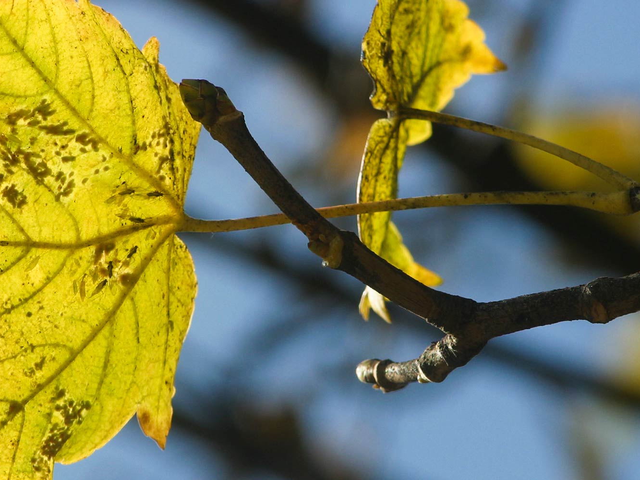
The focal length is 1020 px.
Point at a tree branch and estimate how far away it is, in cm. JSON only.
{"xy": [306, 215], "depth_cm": 17.3}
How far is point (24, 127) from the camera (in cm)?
19.3
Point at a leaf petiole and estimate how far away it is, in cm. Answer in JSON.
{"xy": [421, 203], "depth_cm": 19.2}
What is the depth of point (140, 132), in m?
0.20
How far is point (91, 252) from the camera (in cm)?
20.3
